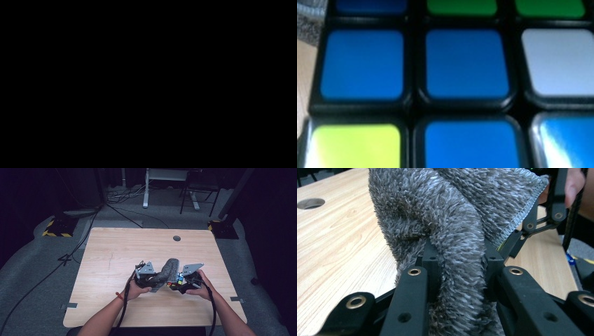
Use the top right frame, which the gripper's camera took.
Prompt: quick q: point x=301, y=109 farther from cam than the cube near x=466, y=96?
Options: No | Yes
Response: Yes

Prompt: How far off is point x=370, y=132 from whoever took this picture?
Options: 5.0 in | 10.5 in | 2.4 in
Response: 2.4 in

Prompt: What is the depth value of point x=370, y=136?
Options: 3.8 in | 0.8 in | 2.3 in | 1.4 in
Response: 2.3 in

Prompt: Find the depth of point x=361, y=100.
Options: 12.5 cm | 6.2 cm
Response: 6.2 cm

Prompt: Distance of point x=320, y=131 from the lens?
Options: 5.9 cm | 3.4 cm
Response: 5.9 cm

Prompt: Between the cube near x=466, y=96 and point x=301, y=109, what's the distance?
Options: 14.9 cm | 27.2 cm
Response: 14.9 cm

